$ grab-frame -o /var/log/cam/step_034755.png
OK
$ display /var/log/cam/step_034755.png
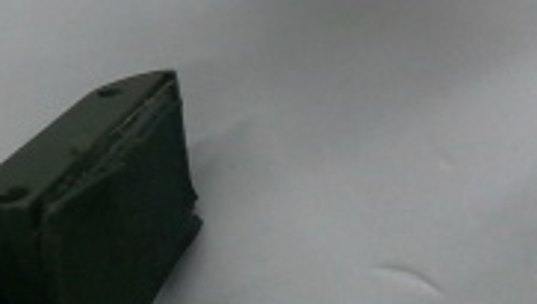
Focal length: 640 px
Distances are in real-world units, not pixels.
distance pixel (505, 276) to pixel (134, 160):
56 mm.
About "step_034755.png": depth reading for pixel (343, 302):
97 mm.
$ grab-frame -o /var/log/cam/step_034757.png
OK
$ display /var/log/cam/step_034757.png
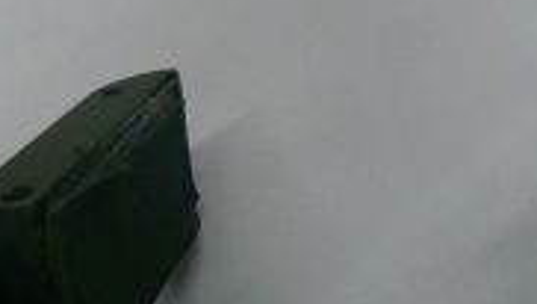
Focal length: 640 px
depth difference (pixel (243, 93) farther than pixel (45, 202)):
45 mm.
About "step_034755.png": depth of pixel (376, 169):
104 mm.
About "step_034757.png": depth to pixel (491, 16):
110 mm.
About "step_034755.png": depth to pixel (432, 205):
100 mm.
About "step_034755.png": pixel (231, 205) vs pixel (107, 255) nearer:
Pixel (107, 255).
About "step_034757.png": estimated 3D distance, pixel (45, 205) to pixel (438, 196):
58 mm.
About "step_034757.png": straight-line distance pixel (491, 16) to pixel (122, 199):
71 mm.
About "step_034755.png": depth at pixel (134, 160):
82 mm.
